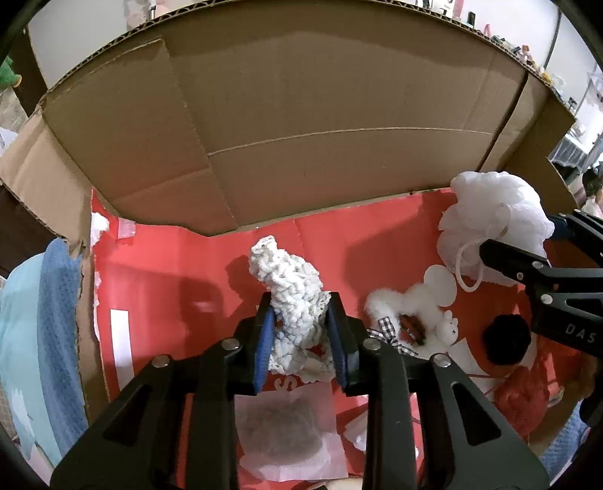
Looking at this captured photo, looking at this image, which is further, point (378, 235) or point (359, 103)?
point (378, 235)

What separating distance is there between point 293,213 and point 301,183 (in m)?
0.030

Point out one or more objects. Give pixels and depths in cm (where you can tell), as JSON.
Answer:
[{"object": "checked bow", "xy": [387, 329], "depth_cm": 11.5}, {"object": "white crocheted scrunchie", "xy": [291, 290], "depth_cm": 10.6}, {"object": "white paper sheet", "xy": [290, 433], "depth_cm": 9.1}, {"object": "large brown cardboard box", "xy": [301, 112], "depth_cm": 9.5}, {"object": "black round pompom", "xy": [507, 340]}]

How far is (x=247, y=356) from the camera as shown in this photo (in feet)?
0.242

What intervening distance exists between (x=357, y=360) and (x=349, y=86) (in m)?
0.112

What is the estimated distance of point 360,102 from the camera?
0.095 metres

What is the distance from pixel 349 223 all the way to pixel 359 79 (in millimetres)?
99

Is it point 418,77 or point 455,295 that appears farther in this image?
point 455,295

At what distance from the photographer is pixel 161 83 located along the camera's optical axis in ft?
0.201

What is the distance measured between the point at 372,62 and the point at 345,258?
0.381 ft

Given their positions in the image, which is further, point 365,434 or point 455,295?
point 455,295

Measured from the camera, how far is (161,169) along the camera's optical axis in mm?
97

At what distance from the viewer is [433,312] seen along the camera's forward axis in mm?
117

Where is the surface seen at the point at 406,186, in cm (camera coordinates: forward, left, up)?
(16.8, -8.5, 4.3)

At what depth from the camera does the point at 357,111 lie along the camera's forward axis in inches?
3.92

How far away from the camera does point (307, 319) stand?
0.106 metres

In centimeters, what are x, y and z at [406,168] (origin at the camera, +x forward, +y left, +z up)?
(14.8, -7.6, 5.1)

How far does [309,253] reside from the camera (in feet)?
0.499
